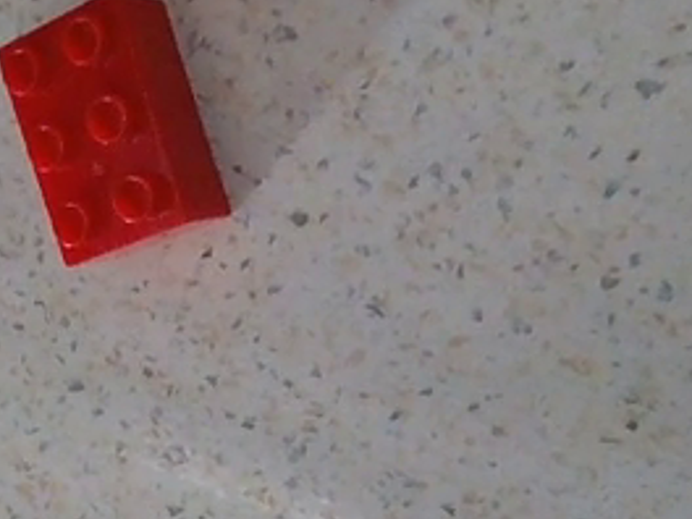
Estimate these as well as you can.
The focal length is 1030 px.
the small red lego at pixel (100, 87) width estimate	3.5cm
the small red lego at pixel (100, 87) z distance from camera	20.3cm
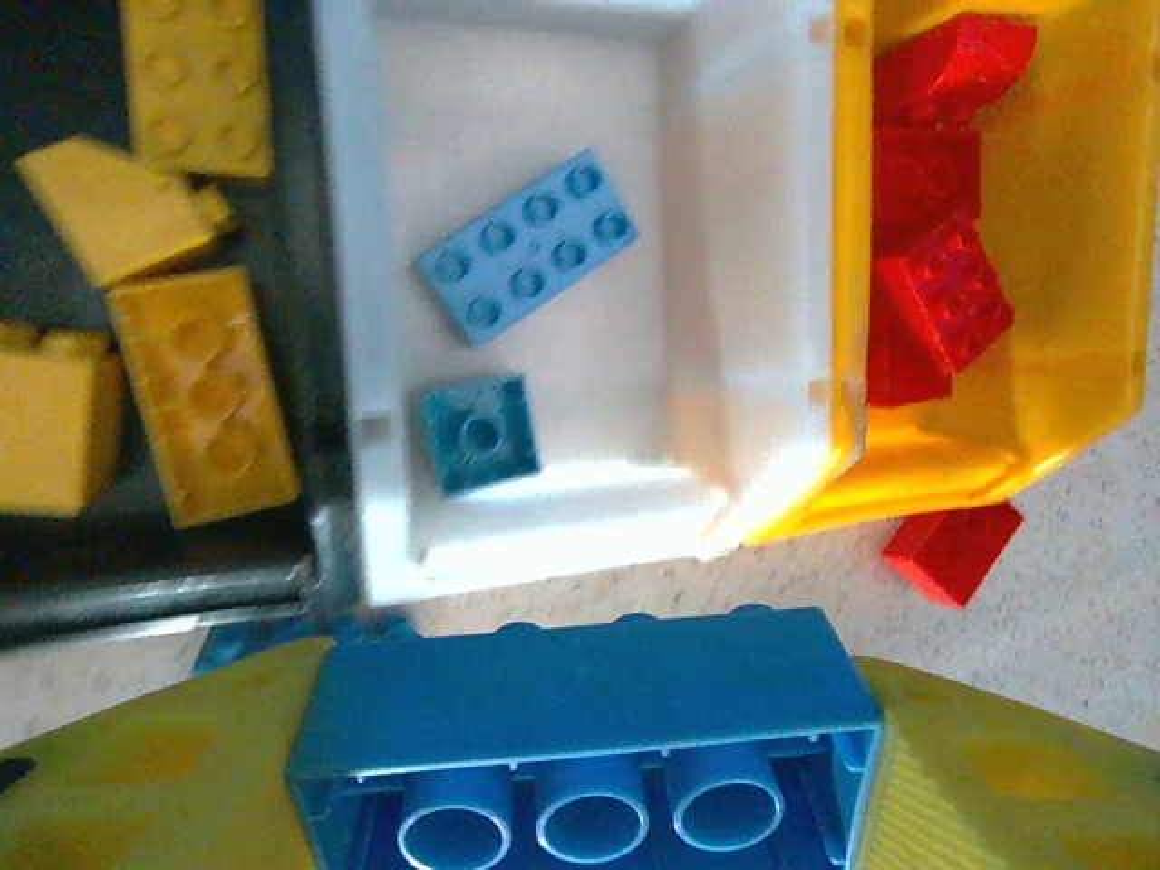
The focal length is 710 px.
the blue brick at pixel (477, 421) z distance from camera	21.3cm
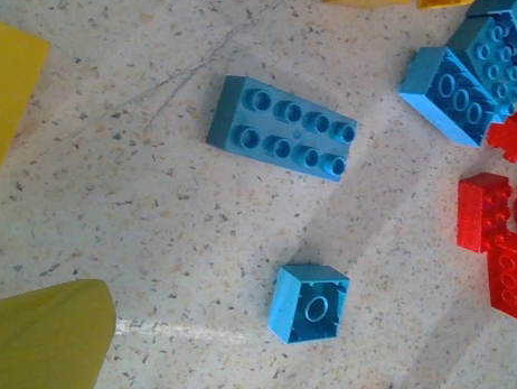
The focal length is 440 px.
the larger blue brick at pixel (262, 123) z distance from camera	18.4cm
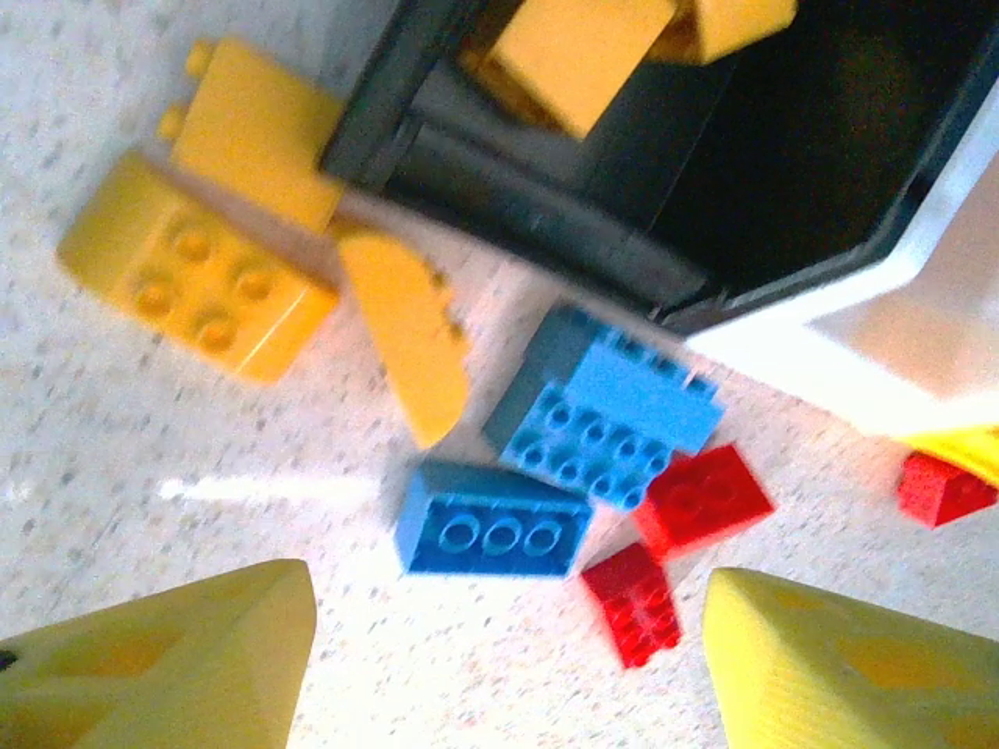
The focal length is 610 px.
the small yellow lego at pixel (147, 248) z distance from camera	14.1cm
